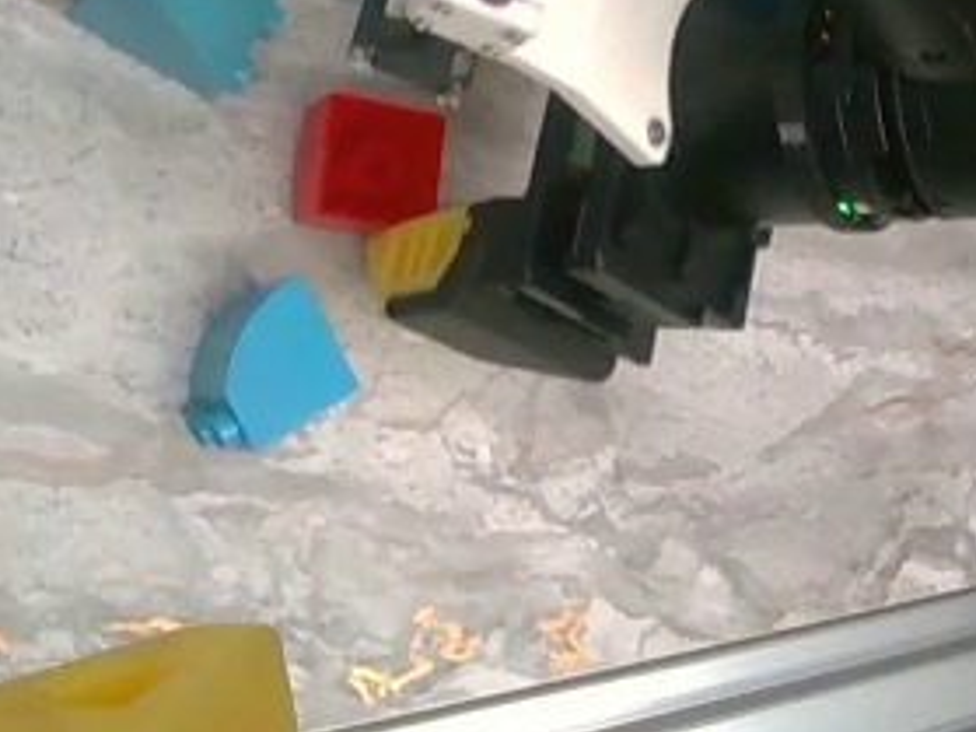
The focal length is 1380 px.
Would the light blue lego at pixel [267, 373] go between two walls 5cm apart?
Yes.
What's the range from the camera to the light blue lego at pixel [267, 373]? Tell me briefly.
Looks like 31.5cm.
